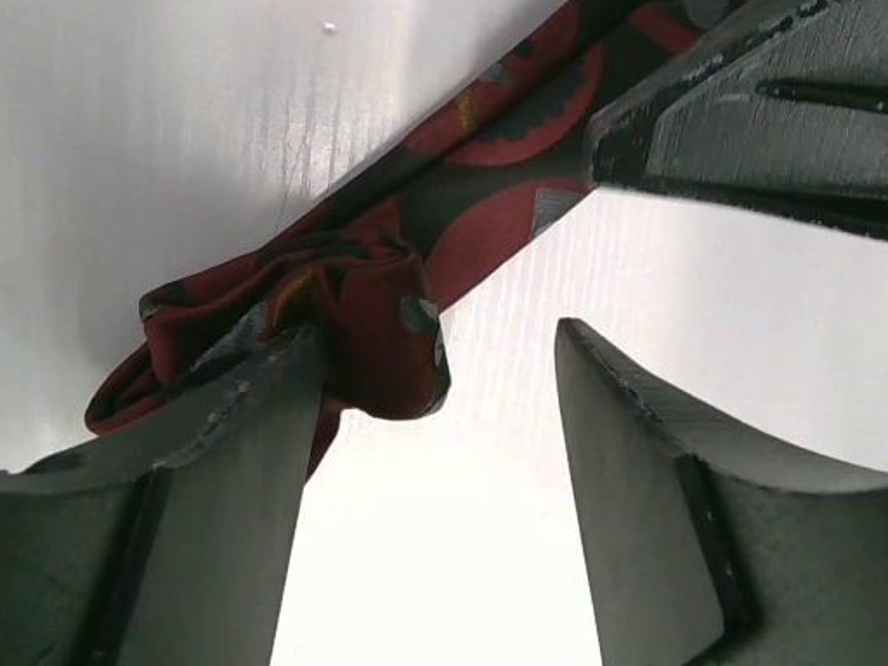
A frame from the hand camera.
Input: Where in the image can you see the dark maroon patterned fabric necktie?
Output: (470, 176)
